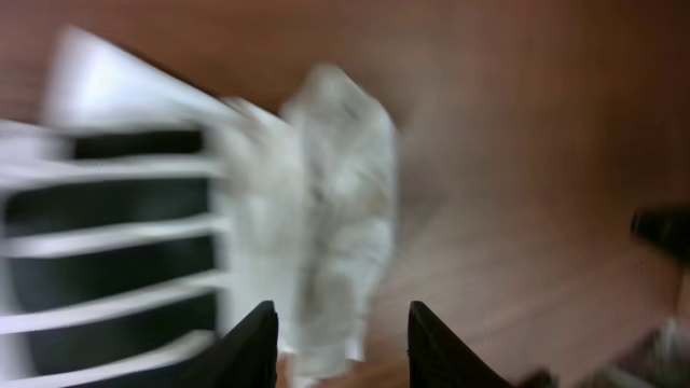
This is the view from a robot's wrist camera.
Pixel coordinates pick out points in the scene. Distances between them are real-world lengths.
Question: Point (493,171) is how far from point (511,87)?
Answer: 8.0 cm

Question: Determine whether point (511,87) is positioned at a distance of less than 20 cm from the camera.
Answer: no

Question: Estimate the camera's range to point (353,334).
Answer: 29.1 cm

